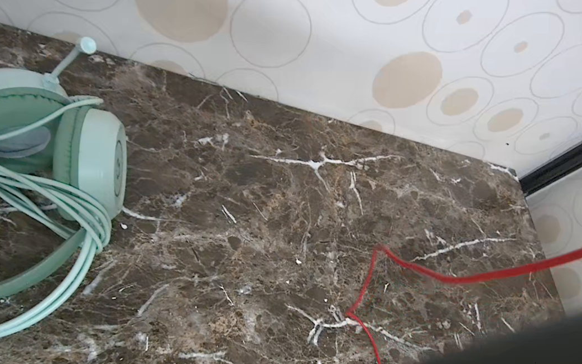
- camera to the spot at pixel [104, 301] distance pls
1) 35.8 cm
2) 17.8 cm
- 1
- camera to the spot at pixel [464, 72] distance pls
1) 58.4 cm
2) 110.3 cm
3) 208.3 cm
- 1
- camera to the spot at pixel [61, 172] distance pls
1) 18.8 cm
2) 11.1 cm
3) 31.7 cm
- 3
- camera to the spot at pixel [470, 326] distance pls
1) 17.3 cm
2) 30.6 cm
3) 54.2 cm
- 3
